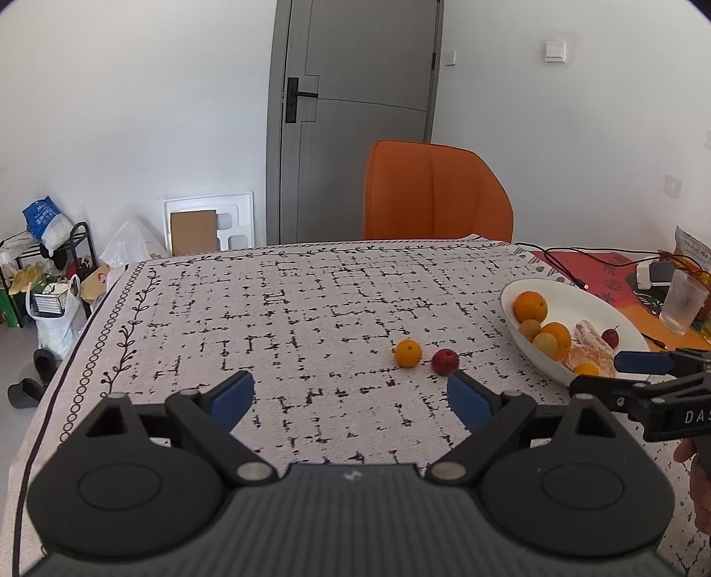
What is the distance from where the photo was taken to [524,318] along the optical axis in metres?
0.338

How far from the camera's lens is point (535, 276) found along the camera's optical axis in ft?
1.587

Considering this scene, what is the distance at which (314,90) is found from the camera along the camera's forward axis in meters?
1.383

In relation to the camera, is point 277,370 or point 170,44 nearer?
point 277,370

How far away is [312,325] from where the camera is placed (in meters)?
0.328

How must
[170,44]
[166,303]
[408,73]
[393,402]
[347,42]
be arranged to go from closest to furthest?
[393,402] < [166,303] < [170,44] < [347,42] < [408,73]

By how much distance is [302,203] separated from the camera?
65.38 inches

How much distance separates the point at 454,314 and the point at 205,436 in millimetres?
337

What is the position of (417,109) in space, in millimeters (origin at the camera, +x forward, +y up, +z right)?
(1578, 1019, 354)

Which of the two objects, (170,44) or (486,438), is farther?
(170,44)

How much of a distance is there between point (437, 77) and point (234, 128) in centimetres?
111.2

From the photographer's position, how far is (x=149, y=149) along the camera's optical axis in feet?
4.187

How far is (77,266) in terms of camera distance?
122.9 centimetres

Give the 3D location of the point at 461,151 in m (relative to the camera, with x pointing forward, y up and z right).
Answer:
(0.859, 0.422, 0.316)

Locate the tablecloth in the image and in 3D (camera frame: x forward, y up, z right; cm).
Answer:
(310, 288), at (39.1, 1.0, -5.0)

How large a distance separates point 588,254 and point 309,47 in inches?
58.12

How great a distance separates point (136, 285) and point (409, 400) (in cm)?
36.0

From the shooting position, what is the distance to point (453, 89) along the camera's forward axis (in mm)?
1402
